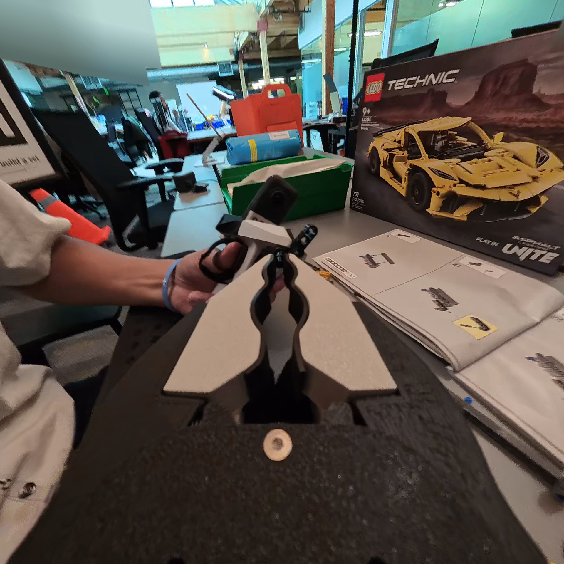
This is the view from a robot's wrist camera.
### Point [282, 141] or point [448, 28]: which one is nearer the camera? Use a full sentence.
Looking at point [282, 141] and point [448, 28], the camera sits closer to point [282, 141].

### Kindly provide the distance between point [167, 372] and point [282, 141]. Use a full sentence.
The straight-line distance between point [167, 372] and point [282, 141] is 1.322m.

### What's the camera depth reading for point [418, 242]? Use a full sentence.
Seen from the camera, point [418, 242] lies at a depth of 0.417m.

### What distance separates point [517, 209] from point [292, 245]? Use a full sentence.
The straight-line distance between point [517, 209] and point [292, 245] is 0.375m.

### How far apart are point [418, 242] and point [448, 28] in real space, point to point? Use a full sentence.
Between point [418, 242] and point [448, 28], the distance is 5.330m.

